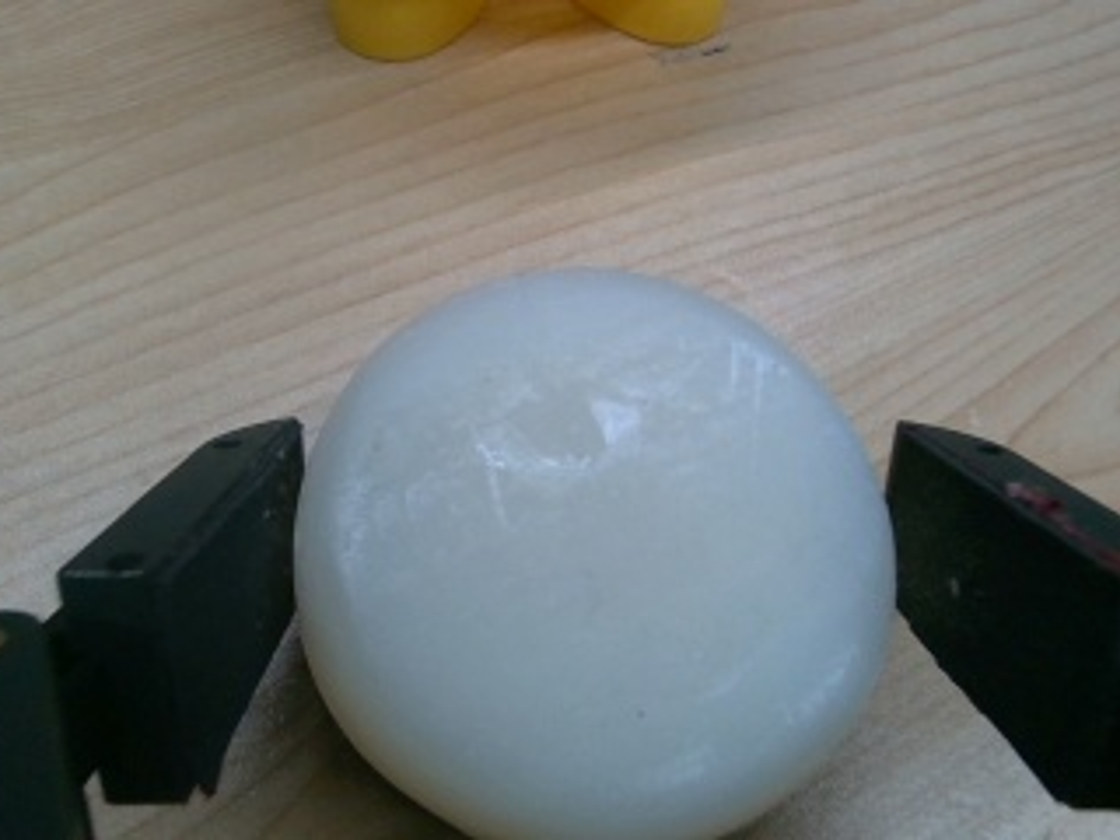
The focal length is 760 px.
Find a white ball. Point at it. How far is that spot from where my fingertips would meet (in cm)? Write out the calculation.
Where the fingertips would meet: pixel (586, 471), depth ≈ 11.4 cm
White ball: pixel (596, 533), depth ≈ 7.4 cm
Ahead = object depth − fingertip depth = 7.4 − 11.4 = -4.0 cm
Right of the fingertips ≈ -0.2 cm
Down from the fingertips ≈ 0.4 cm
Total distance = √(ahead² + right² + down²) = √((-4.0)² + (-0.2)² + 0.4²) = 4.0 cm
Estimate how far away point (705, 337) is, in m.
0.08
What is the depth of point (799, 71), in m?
0.17
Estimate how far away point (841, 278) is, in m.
0.14
